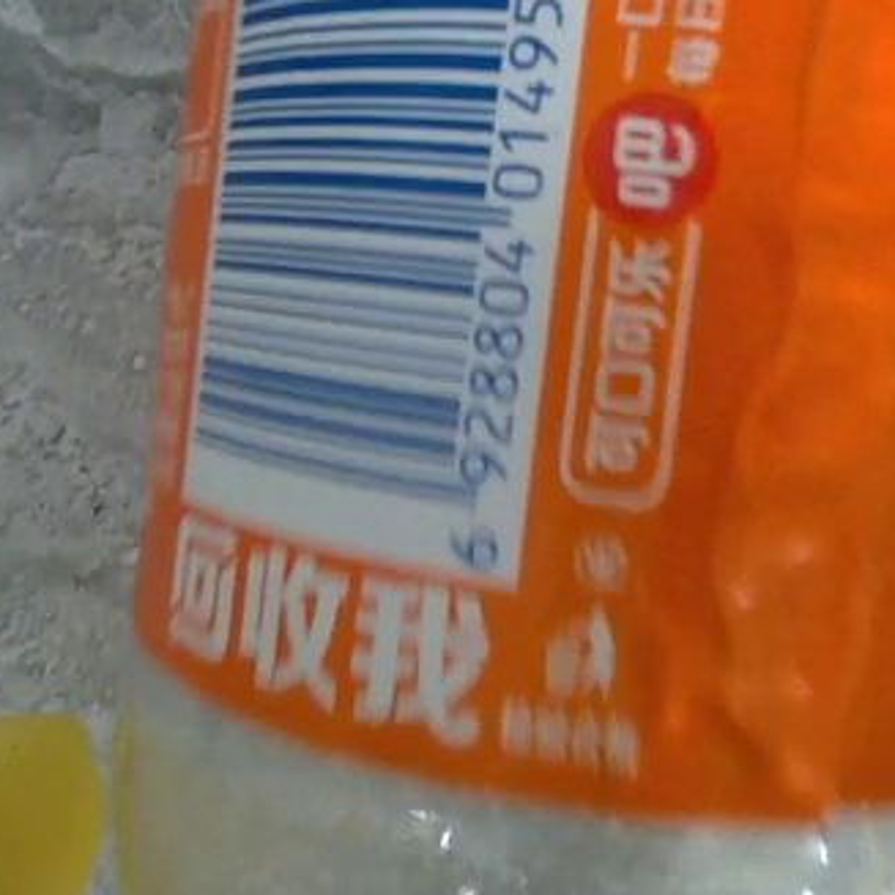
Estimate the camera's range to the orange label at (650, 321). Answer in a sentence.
Its depth is about 2.0 inches.
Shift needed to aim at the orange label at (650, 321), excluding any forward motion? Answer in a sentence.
It needs 0.0 inches to the right and 2.0 inches up.
